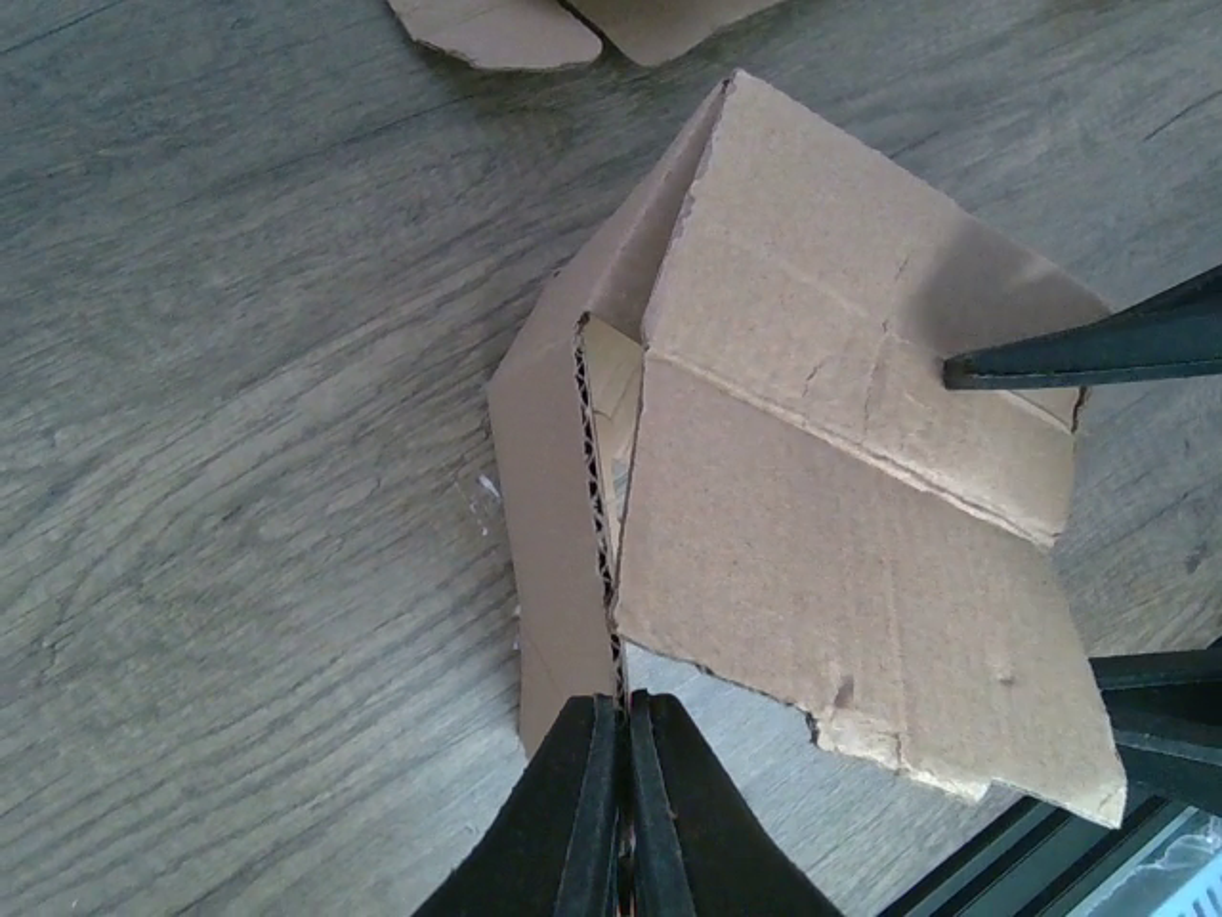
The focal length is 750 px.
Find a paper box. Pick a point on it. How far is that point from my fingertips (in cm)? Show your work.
Where the fingertips would meet: pixel (623, 737), depth ≈ 9.5 cm
Paper box: pixel (753, 491), depth ≈ 10.7 cm
Ahead = object depth - fingertip depth = 10.7 - 9.5 = 1.2 cm
Right of the fingertips ≈ 1.9 cm
Down from the fingertips ≈ -3.1 cm
Straight-line distance = √(ahead² + right² + down²) = √(1.2² + 1.9² + (-3.1)²) = 3.8 cm
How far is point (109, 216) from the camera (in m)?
0.263
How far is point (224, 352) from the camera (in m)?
0.273
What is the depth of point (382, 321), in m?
0.286
